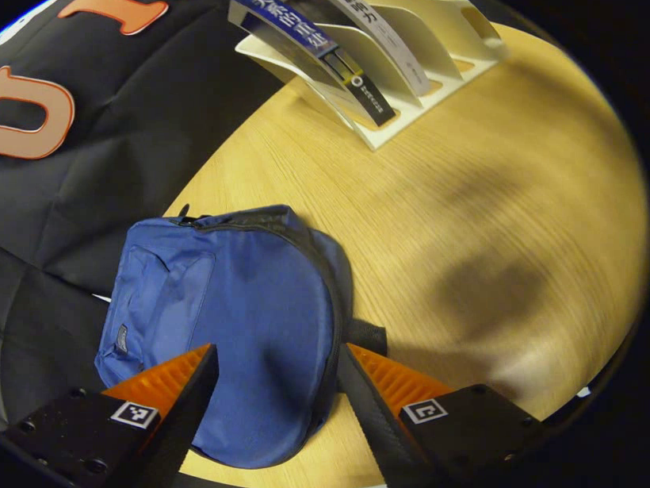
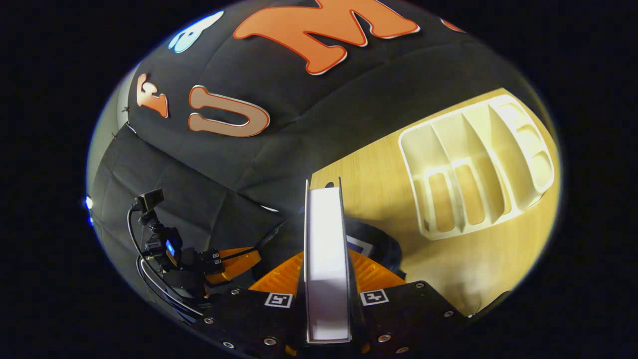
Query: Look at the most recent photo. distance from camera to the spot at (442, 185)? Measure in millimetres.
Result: Approximately 358 millimeters
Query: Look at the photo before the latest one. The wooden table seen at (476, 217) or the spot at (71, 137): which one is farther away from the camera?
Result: The spot at (71, 137)
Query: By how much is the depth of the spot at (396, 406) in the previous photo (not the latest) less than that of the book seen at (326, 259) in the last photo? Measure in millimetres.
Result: 35 millimeters
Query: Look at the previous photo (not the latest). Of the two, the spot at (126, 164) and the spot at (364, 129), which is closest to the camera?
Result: The spot at (364, 129)
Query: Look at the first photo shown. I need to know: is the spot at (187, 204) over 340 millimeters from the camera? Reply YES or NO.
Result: YES
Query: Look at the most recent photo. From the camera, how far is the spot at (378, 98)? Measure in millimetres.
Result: Approximately 402 millimeters
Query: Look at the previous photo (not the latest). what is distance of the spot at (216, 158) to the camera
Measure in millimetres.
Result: Approximately 599 millimeters
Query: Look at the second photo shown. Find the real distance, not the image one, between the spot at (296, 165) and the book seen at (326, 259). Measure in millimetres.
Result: Approximately 639 millimeters
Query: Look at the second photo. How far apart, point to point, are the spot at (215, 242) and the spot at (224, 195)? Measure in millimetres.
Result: Approximately 318 millimeters
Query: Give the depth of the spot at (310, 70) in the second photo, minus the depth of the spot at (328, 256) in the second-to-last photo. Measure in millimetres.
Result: 75 millimeters
